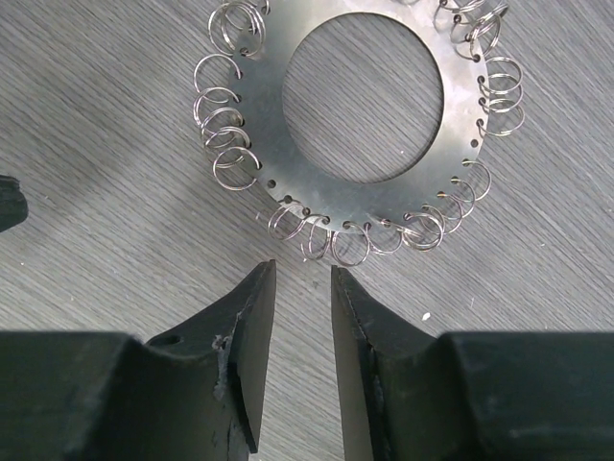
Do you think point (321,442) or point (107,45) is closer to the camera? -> Point (107,45)
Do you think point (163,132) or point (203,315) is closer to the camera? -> Point (203,315)
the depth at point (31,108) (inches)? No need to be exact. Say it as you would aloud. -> Seven inches
